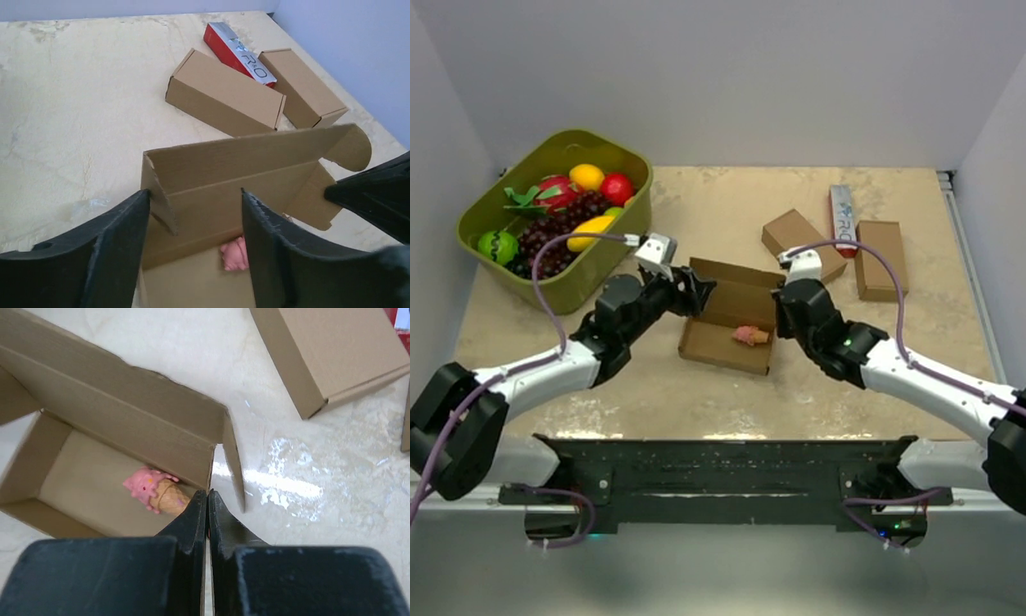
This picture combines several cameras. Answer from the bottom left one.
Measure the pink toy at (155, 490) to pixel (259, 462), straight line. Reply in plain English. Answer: Just about 11.5 cm.
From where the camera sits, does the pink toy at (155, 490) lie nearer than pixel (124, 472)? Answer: yes
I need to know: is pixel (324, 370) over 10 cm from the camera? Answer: yes
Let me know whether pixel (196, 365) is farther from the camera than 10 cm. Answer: yes
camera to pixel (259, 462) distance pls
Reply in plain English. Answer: Roughly 27.5 cm.
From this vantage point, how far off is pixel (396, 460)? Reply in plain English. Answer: Depth: 27.1 cm.
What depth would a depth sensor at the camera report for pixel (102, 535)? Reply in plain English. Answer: That's 26.6 cm.
